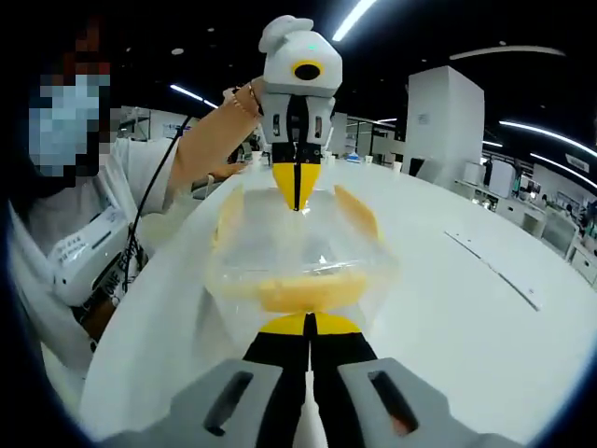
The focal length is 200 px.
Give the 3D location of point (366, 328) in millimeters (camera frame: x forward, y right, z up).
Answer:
(162, 53, -94)

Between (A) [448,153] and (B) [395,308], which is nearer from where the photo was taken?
(B) [395,308]

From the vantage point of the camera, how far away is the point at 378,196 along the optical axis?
2.017 ft

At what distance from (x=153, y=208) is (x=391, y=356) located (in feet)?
1.364

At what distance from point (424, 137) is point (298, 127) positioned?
10.912ft

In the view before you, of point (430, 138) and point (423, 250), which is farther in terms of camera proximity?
point (430, 138)

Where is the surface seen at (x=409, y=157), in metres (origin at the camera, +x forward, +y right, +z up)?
(3.065, 1.793, 1.269)

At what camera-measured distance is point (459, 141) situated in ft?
6.905

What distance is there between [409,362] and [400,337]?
0.030m

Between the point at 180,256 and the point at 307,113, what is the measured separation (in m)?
0.258

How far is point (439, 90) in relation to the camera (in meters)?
1.958

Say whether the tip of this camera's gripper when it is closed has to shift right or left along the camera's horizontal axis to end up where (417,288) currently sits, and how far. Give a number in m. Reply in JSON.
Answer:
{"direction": "right", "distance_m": 0.123}

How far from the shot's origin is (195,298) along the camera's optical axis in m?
0.178

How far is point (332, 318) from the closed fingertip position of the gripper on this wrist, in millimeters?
30

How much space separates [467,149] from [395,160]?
162.5 centimetres

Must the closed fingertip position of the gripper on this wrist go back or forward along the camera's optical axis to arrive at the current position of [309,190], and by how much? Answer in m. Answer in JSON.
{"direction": "forward", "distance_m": 0.064}

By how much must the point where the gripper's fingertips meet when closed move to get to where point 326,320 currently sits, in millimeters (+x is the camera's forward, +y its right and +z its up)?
(-30, -2, 5)

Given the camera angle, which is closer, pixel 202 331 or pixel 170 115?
pixel 202 331

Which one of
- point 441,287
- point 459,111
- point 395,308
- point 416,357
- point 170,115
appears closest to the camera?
point 416,357

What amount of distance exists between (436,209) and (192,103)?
19.457ft

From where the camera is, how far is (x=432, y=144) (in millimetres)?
2433

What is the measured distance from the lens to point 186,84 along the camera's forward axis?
303.3 cm

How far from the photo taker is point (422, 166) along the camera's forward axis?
1685 mm

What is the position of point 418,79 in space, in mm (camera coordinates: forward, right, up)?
(2334, 1926, 2619)

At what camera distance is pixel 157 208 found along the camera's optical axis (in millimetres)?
284

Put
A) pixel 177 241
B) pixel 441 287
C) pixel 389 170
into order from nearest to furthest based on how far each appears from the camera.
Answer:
pixel 441 287 < pixel 177 241 < pixel 389 170

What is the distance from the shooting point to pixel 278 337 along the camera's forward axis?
0.080 m
